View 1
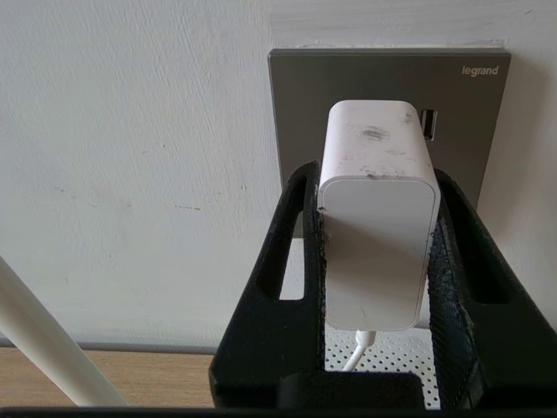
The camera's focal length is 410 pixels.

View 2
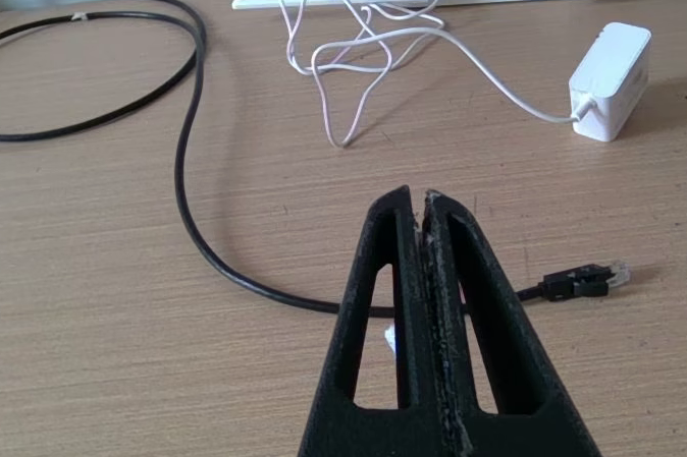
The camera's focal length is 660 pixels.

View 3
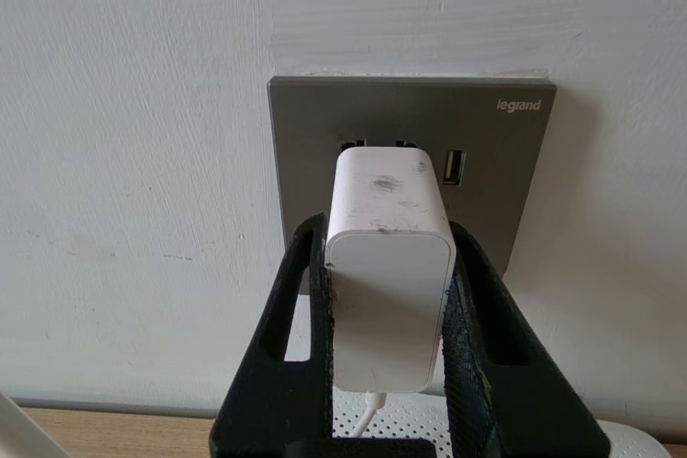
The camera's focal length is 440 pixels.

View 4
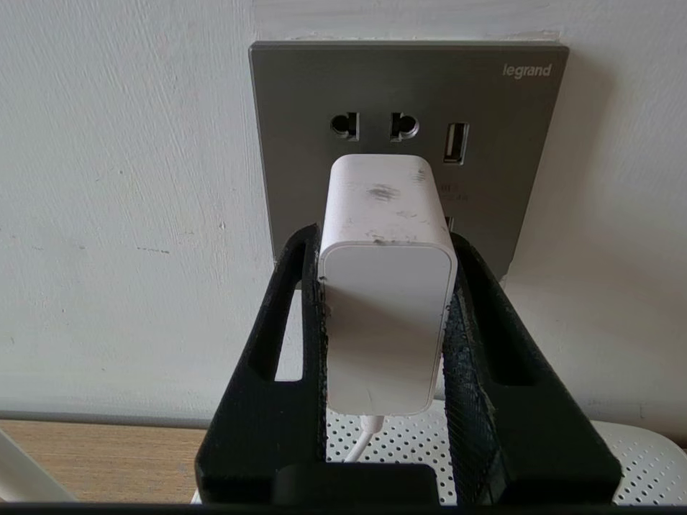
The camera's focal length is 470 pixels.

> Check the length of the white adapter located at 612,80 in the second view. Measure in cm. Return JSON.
{"estimate_cm": 7.3}
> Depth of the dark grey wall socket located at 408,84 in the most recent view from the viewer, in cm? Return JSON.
{"estimate_cm": 12.5}
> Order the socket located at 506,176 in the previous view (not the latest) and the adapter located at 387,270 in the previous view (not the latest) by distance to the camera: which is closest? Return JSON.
{"estimate": "adapter"}
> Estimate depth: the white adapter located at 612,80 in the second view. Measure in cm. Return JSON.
{"estimate_cm": 39.2}
